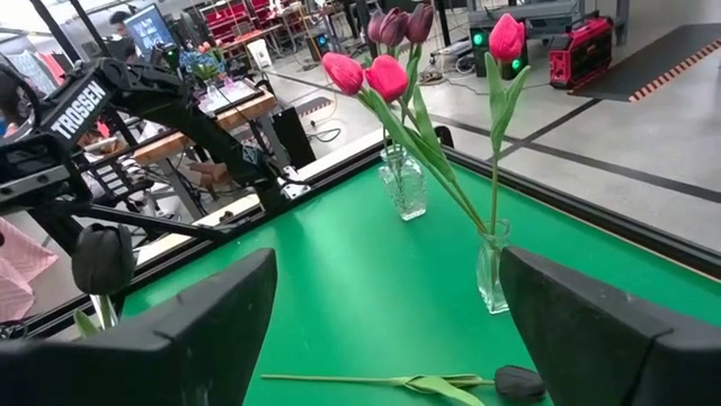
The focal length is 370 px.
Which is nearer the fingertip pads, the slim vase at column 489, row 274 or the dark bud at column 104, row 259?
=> the dark bud
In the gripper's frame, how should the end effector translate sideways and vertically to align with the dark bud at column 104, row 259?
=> left by 178 mm; down by 63 mm
